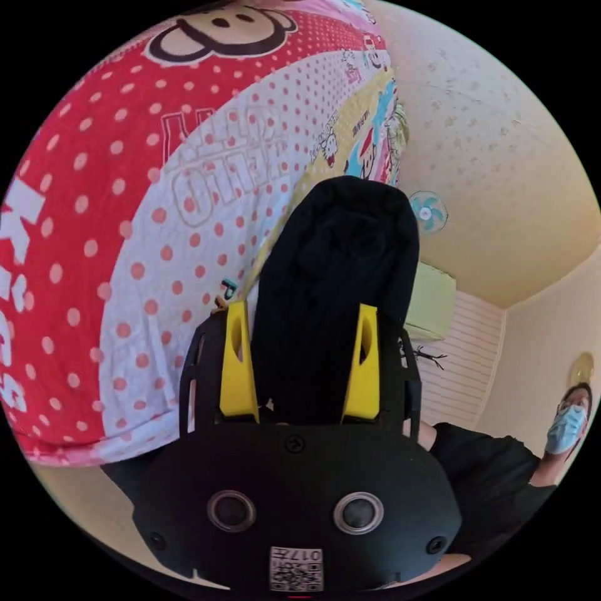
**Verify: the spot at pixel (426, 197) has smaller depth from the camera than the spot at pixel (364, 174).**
nope

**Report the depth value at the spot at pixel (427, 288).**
around 1884 millimeters

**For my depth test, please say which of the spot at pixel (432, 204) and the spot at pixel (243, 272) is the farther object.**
the spot at pixel (432, 204)

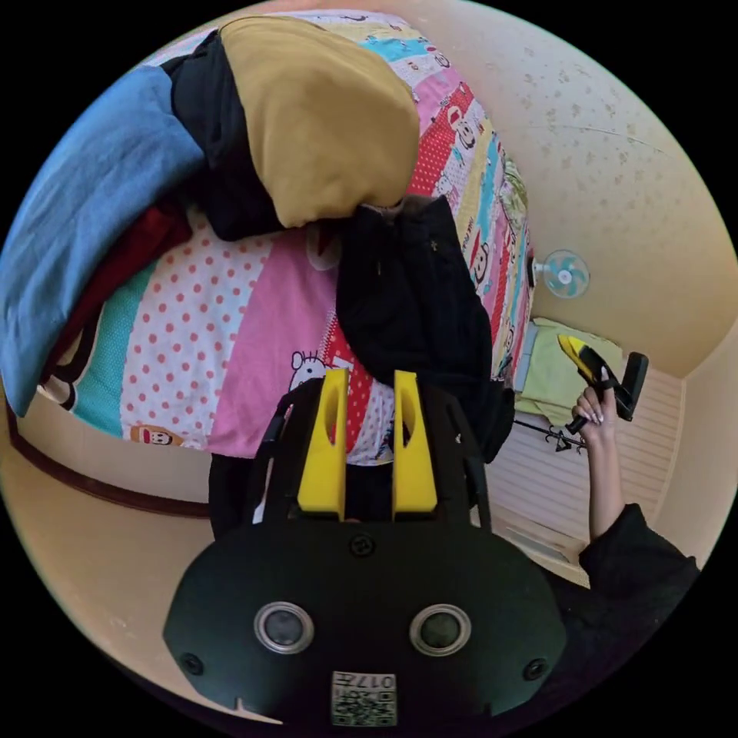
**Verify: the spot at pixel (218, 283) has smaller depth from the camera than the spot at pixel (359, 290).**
yep

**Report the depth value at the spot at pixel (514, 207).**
around 792 millimeters

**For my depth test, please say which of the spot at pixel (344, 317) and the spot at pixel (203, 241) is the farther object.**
the spot at pixel (344, 317)

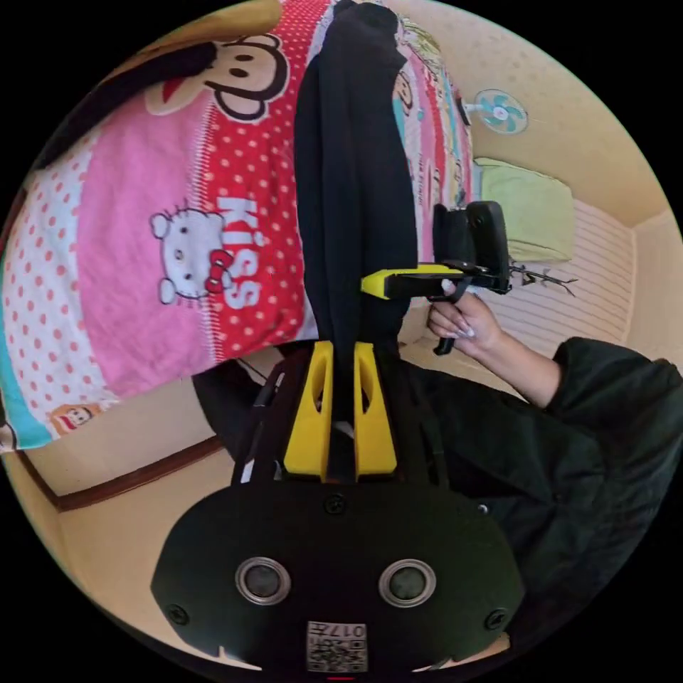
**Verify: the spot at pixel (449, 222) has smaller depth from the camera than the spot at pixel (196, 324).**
nope

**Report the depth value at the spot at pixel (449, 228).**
around 524 millimeters

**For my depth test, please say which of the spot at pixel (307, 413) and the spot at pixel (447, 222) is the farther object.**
the spot at pixel (447, 222)

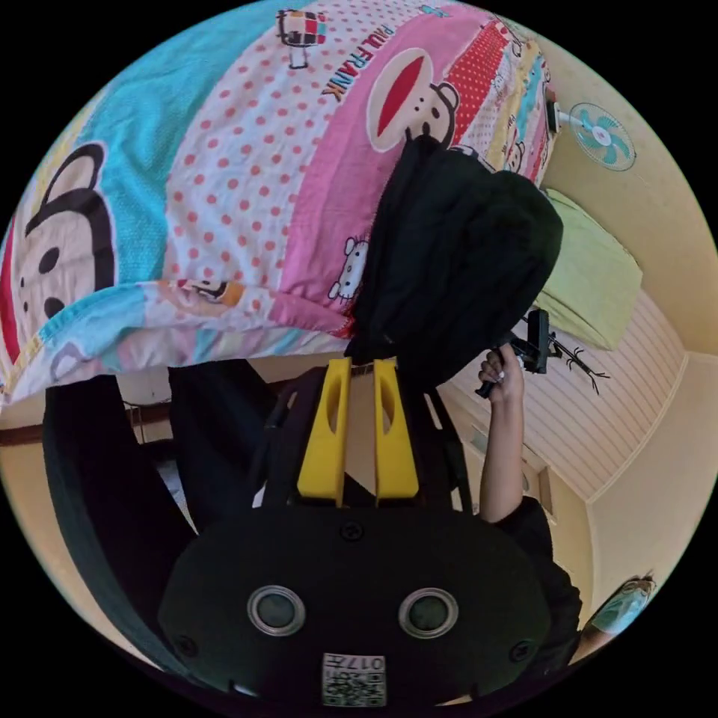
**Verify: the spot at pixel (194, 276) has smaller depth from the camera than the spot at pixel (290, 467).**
nope

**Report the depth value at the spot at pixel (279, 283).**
around 191 millimeters

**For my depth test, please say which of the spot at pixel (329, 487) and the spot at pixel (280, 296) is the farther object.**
the spot at pixel (280, 296)

